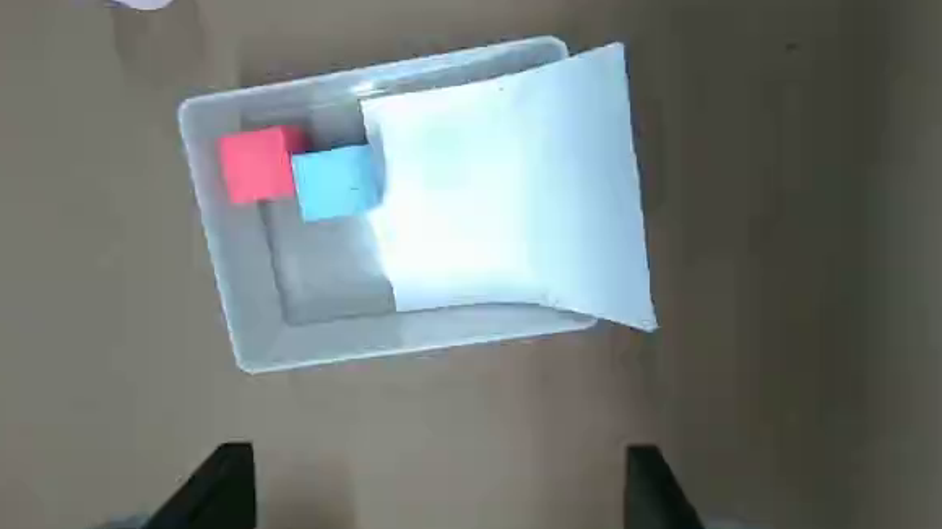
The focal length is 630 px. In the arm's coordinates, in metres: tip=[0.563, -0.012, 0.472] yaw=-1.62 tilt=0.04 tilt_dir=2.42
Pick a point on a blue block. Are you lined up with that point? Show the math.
Blue block: pixel (335, 180)
Spot straight below the gripper: (489, 226)
Gap right in the image ≈ -0.134 m
Gap up in the image ≈ 0.047 m
Image right, in the arm's axes = (cos(yaw), sin(yaw)) = (cos(-1.62), sin(-1.62)) = (-0.049, -0.999)
Image up, in the arm's axes = (-sin(yaw), cos(yaw)) = (0.999, -0.049)
Move = gap right · image right + gap up · image up = -0.134 · (-0.049, -0.999) + 0.047 · (0.999, -0.049) = (0.054, 0.132) m
New position = tip + move = (0.563, -0.012) + (0.054, 0.132) = (0.617, 0.120) m
Length of the move = √(0.054² + 0.132²) = 0.143 m
Lined up (within 0.02 m)? 0.143 ≥ 0.02, so no
